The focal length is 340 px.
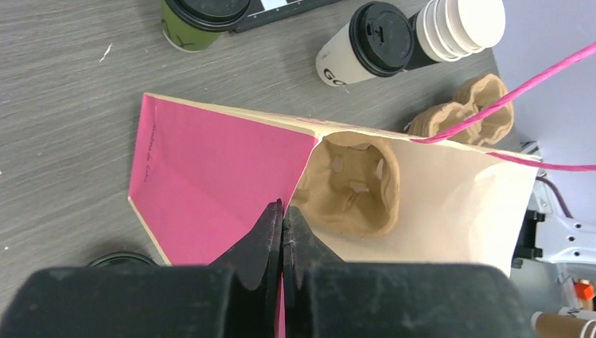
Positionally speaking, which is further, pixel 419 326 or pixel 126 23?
pixel 126 23

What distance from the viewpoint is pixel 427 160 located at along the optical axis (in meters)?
0.294

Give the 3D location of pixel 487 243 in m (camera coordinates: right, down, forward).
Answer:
(0.142, 0.056, 0.262)

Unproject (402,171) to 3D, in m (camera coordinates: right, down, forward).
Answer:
(0.091, 0.002, 0.305)

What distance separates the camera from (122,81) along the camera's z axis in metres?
0.376

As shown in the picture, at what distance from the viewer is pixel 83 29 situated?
360 millimetres

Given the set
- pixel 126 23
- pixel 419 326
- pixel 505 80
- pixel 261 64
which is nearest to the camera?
pixel 419 326

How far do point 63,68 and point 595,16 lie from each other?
2.600ft

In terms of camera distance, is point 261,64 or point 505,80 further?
point 505,80

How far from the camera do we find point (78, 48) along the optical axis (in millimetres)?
357

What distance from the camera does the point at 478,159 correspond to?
274mm

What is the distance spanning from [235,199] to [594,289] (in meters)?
0.957

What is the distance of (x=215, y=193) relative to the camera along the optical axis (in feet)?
0.618

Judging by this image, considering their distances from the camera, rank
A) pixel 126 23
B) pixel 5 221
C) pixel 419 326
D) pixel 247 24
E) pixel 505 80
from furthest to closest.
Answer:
pixel 505 80, pixel 247 24, pixel 126 23, pixel 5 221, pixel 419 326

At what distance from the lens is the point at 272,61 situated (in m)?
0.465

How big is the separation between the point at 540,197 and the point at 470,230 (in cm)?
37.6

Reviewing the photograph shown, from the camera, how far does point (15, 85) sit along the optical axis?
330 millimetres

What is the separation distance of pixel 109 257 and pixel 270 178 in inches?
10.59

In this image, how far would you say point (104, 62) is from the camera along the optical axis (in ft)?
1.209

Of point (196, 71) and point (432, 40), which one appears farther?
point (432, 40)

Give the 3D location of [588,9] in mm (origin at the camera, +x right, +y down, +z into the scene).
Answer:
(487, -266, 587)

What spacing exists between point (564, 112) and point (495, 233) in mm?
578

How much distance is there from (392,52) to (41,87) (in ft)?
1.258
